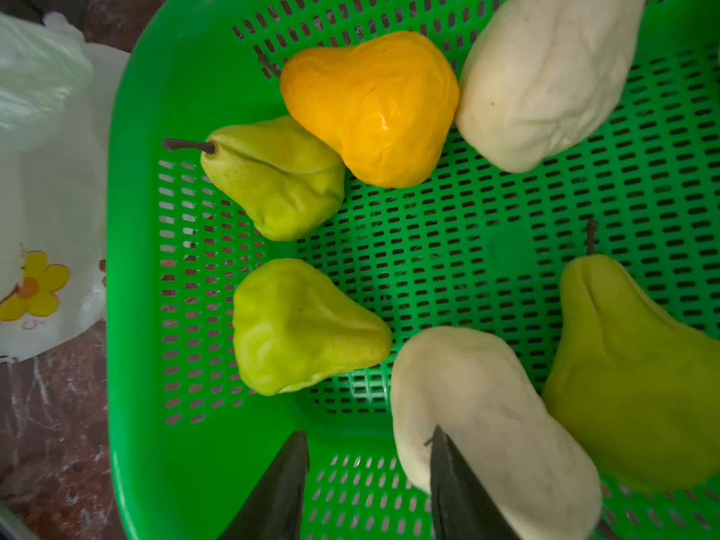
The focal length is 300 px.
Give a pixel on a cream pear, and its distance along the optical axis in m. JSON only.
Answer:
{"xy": [489, 402], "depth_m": 0.111}

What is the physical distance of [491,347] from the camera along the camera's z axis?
5.13 inches

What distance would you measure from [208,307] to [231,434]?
2.65 inches

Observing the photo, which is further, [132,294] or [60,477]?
[60,477]

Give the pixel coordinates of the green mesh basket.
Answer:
[148, 154]

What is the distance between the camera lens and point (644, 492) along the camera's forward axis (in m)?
0.106

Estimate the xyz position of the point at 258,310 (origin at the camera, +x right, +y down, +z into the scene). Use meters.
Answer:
(-0.051, 0.019, 0.152)

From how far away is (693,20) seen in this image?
149mm

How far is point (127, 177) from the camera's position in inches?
6.08

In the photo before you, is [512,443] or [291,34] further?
[291,34]

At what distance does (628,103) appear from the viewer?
163 millimetres

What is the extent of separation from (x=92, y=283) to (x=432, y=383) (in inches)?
9.25

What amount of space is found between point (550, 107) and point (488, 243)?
73 millimetres

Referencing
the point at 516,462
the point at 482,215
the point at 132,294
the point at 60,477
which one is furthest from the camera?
the point at 60,477

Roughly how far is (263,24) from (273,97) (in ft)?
0.128

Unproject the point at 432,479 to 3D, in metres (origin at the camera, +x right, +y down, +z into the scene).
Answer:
(0.022, 0.058, 0.090)

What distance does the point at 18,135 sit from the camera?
14.3 centimetres

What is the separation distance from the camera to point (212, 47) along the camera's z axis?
161 mm

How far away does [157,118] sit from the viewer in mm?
163
